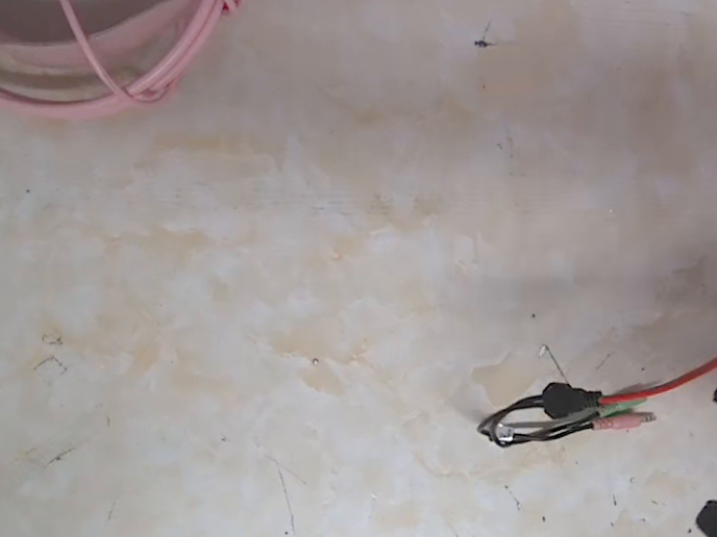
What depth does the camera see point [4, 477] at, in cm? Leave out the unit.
36.4
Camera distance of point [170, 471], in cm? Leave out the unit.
38.2
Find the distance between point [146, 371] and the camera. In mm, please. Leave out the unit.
384
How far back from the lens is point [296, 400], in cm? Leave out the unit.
40.1
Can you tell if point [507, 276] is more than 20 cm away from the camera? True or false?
true
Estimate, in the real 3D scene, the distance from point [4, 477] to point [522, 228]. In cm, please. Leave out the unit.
32.4
